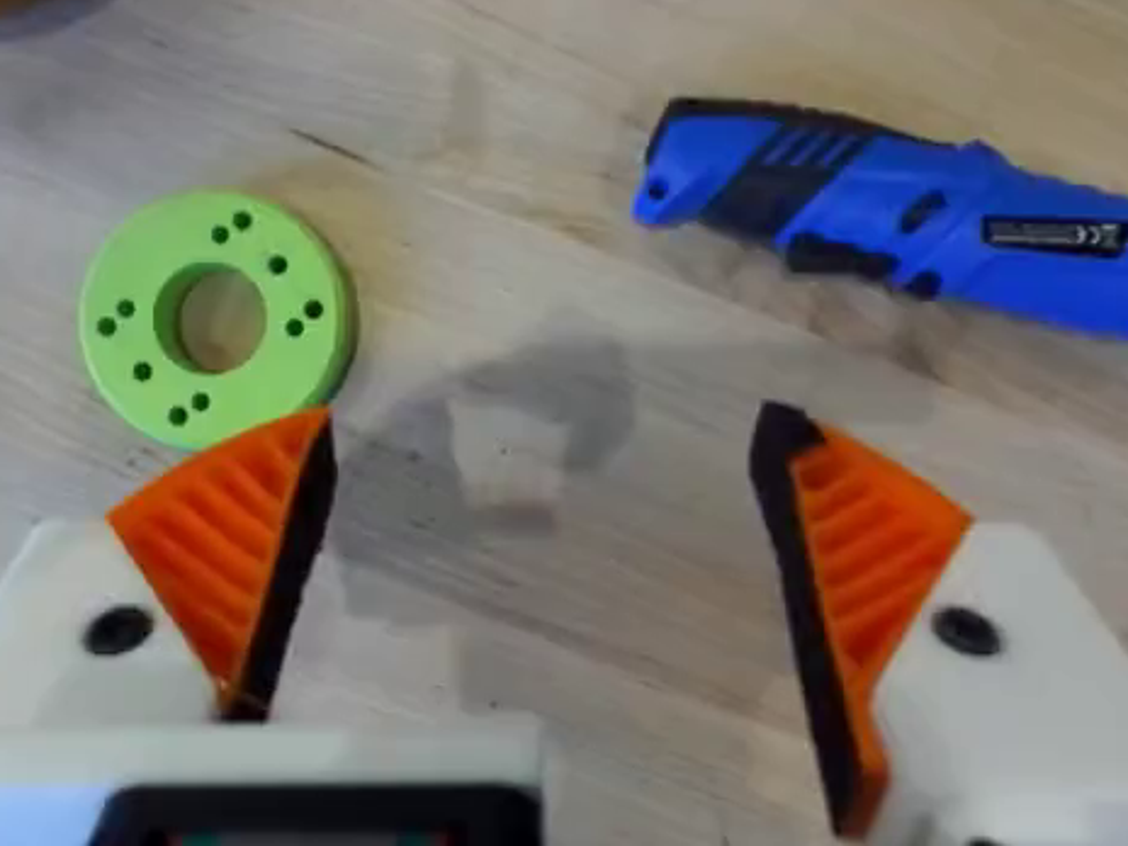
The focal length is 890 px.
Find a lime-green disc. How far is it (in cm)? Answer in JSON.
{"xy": [202, 234], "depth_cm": 29.8}
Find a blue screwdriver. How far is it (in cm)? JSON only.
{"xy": [910, 212], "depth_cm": 27.6}
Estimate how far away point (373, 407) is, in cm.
31.7
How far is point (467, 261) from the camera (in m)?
0.318
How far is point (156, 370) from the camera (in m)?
0.297
